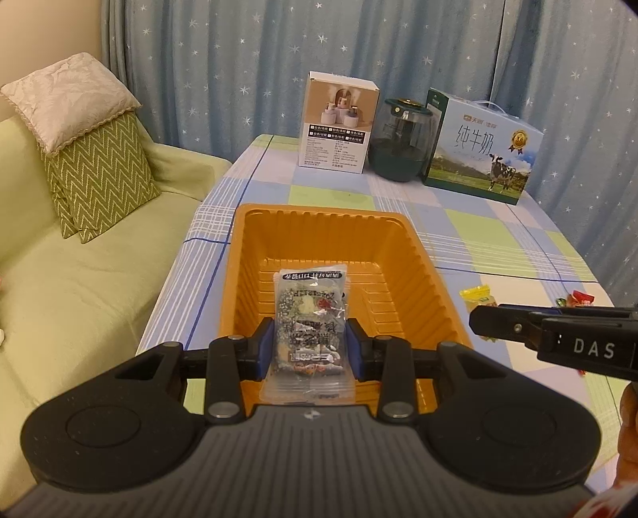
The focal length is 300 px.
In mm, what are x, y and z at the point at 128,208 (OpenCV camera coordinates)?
(-655, -156, 918)

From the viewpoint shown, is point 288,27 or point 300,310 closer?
point 300,310

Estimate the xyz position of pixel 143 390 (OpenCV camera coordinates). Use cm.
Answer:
(-4.2, 3.5, 6.1)

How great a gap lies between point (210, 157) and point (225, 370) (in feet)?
3.398

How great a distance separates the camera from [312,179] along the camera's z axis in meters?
0.553

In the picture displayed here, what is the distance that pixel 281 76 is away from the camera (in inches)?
33.11

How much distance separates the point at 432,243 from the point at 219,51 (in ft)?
3.219

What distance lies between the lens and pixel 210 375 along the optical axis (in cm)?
7.4

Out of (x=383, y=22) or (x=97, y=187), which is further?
(x=97, y=187)

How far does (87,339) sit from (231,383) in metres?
0.754

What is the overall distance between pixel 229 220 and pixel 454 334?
1.086 ft

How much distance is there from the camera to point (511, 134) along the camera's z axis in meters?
0.513

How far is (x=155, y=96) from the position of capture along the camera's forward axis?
102.0 cm

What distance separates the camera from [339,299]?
6.25 inches

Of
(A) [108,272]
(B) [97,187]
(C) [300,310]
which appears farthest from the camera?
(B) [97,187]

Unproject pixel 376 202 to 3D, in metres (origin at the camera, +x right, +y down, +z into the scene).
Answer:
(0.114, -0.089, 0.518)

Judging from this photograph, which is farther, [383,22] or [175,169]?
[175,169]

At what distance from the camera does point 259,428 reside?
0.054 metres

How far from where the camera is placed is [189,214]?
97.8 centimetres

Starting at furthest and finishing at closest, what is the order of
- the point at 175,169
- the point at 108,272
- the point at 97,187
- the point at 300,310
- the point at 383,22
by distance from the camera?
the point at 175,169, the point at 97,187, the point at 108,272, the point at 383,22, the point at 300,310

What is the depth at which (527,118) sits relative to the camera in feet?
2.008

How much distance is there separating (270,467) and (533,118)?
0.963 metres

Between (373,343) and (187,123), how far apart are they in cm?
122.4
